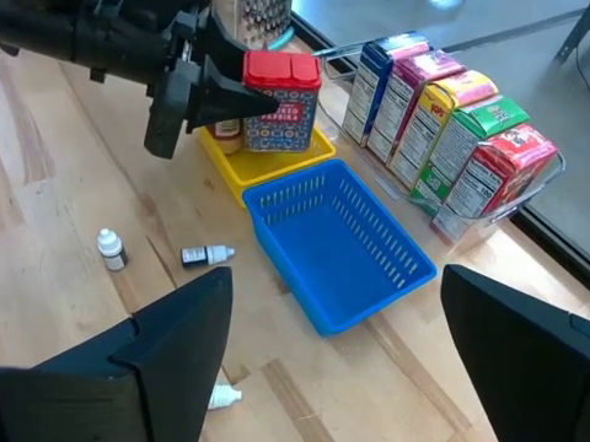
What distance separates pixel (42, 116) from the camera? In cm, please. Tell me briefly. About 47.1 cm.
What is the distance between the camera and pixel (420, 337)? In cm, please. Tell me briefly. It's 35.8 cm away.
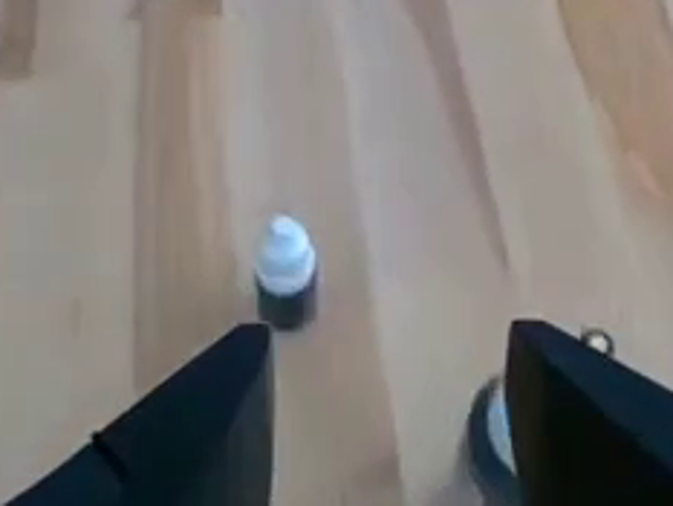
What distance separates pixel (492, 160) from the camera? In cm, please. Tell me briefly. About 33.3 cm.
What is the distance between the camera and pixel (200, 388)? In cm, please. Tell me briefly. It's 8.7 cm away.
